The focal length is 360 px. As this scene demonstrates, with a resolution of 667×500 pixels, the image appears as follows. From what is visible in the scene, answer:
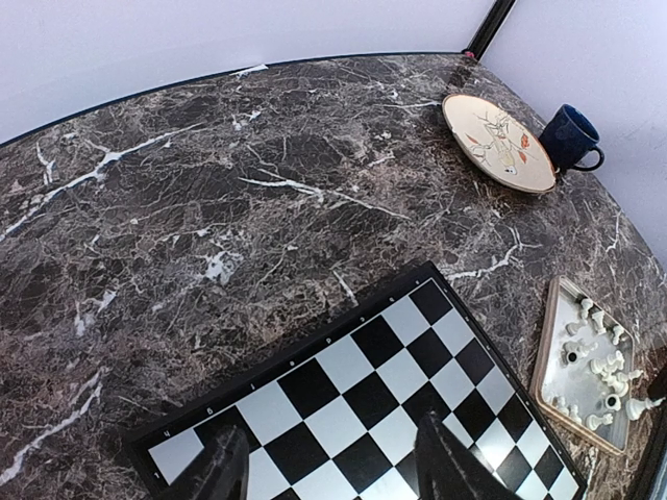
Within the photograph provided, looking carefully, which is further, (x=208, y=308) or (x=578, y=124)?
(x=578, y=124)

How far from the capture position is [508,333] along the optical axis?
311 millimetres

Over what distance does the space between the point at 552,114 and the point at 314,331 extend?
755mm

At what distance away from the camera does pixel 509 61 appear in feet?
2.250

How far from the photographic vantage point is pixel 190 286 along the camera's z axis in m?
0.257

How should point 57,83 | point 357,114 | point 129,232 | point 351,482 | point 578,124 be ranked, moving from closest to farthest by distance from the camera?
point 351,482 < point 129,232 < point 57,83 < point 357,114 < point 578,124

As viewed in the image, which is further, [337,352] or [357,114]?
[357,114]

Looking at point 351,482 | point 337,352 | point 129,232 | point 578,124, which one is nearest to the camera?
point 351,482

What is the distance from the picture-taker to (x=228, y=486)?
74 millimetres

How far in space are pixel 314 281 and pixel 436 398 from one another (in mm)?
133

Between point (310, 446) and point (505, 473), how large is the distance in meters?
0.162

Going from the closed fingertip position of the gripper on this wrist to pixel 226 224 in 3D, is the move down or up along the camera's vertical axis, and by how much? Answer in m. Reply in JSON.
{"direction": "up", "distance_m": 0.077}

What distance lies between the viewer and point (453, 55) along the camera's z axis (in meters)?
0.645

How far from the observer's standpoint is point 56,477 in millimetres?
157

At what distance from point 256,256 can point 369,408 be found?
146mm

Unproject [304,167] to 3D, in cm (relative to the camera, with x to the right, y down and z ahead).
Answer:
(-2.0, -8.4, 35.0)

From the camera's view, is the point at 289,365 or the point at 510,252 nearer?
the point at 289,365

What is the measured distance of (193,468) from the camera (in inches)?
2.62

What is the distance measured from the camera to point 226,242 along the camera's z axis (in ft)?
0.934

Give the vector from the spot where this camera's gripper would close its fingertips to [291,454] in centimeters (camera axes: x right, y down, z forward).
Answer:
(-2.3, 7.3, 10.7)

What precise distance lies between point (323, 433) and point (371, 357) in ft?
0.213

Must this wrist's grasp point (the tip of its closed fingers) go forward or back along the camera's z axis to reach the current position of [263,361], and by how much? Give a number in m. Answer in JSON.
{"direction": "forward", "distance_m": 0.137}

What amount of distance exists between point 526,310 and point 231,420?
0.303 meters

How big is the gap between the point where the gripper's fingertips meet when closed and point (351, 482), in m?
0.142

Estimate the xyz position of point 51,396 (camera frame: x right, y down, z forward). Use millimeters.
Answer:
(-189, 101, 184)

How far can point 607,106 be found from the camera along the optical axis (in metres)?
0.540

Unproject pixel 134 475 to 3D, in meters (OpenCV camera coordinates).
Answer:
(-0.123, 0.145, 0.177)
